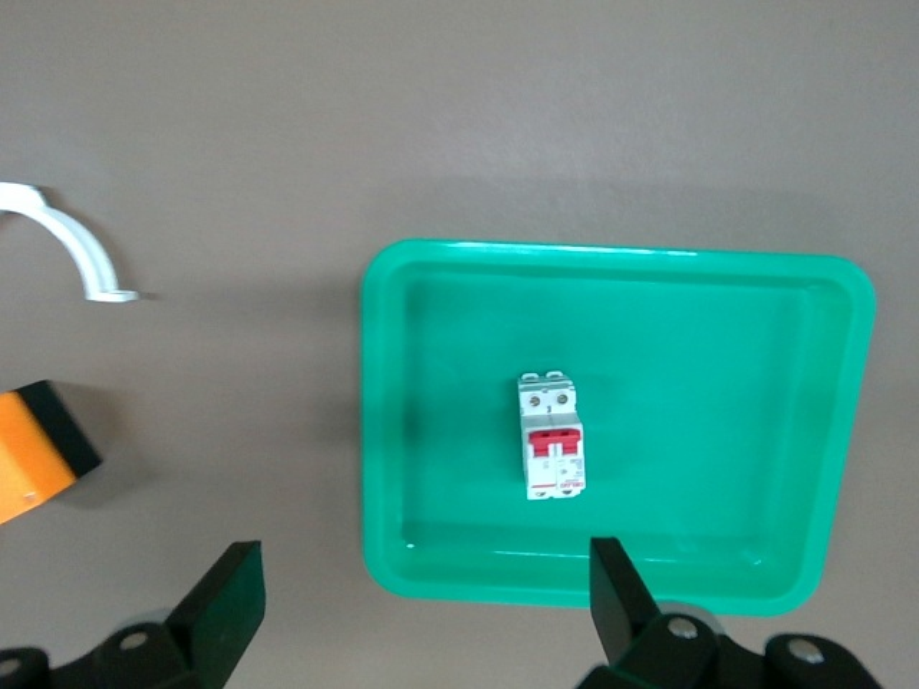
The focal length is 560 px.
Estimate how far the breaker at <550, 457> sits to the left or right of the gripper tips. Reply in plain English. Centering the tool tip on the breaker at <550, 457> calls for a sideways translation of 67 millimetres to the right.
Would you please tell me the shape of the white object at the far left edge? Curved, like an arch.
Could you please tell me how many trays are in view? One tray.
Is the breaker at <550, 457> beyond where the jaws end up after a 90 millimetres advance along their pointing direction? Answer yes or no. Yes
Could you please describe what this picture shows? A white circuit breaker with a red switch sits in a green tray on a plain grey surface, with a curved white object and an orange and black block at the left and black gripper fingers at the bottom.
